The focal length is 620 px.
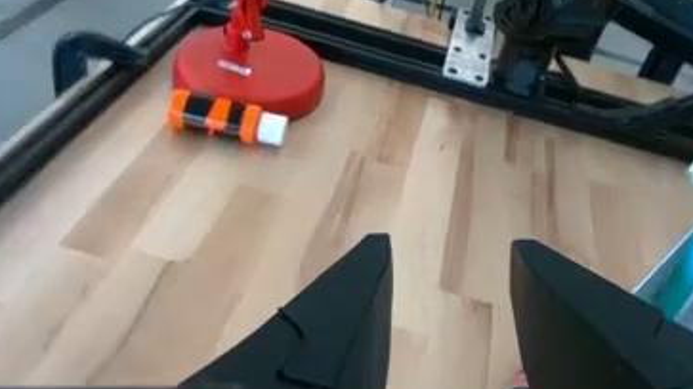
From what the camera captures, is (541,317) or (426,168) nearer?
(541,317)

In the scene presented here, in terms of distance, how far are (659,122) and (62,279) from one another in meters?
0.579

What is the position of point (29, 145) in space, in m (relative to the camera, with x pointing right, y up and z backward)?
(-0.240, 0.038, -0.488)

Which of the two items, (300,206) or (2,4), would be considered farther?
(2,4)

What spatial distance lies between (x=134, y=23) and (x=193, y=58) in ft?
5.945

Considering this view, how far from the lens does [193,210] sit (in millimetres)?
486

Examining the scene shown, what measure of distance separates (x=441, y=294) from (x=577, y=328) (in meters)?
0.395

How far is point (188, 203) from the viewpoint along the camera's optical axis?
1.613 feet

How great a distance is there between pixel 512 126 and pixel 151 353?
42.7 cm

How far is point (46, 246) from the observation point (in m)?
0.440

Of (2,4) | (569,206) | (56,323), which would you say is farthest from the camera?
(2,4)

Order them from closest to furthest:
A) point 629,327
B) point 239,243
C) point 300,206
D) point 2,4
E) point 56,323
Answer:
point 629,327, point 56,323, point 239,243, point 300,206, point 2,4

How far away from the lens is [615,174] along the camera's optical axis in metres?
0.615

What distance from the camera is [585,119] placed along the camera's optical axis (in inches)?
25.81

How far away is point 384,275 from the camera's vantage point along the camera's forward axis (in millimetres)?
91

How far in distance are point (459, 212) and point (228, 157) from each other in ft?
0.670

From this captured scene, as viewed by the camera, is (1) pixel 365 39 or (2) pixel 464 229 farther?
(1) pixel 365 39

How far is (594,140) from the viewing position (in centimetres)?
65.7

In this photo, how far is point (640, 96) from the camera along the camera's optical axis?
0.739 metres

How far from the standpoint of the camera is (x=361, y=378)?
75 mm

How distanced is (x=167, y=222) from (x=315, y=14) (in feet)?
1.165

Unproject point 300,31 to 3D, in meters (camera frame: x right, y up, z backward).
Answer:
(-0.050, 0.184, -0.691)

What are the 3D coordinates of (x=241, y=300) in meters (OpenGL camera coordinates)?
(-0.070, -0.071, -0.433)
